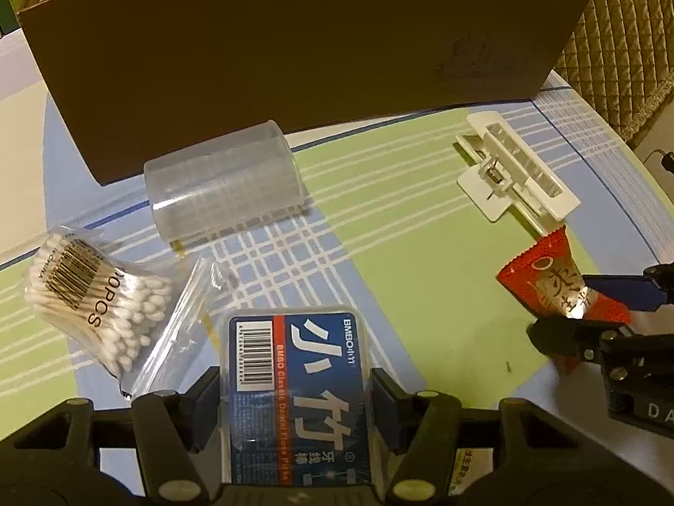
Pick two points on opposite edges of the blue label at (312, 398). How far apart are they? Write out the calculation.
True span ~ 4.6 cm
Endpoints: (229, 402), (364, 397)
Span in the image = sqrt((364 - 229)**2 + (402 - 397)**2) = 135 px
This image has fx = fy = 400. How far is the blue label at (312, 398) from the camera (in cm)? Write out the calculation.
Depth = focal length * true span / span in the image = 400 * 4.6 / 135 = 13.6 cm
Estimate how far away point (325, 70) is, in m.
0.191
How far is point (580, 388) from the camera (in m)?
0.168
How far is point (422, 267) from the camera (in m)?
0.197
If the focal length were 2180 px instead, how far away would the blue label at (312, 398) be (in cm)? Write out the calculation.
Depth = focal length * true span / span in the image = 2180 * 4.6 / 135 = 74.3 cm
